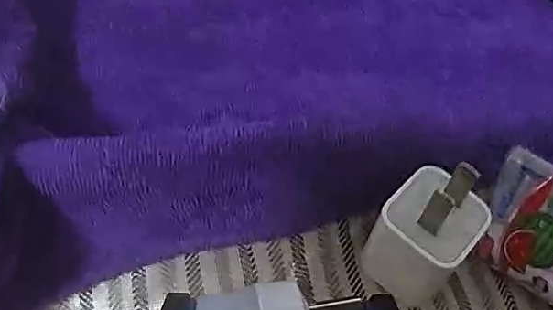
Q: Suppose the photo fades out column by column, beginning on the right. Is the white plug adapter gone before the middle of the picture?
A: Yes
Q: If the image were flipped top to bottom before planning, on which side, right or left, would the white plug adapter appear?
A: Right
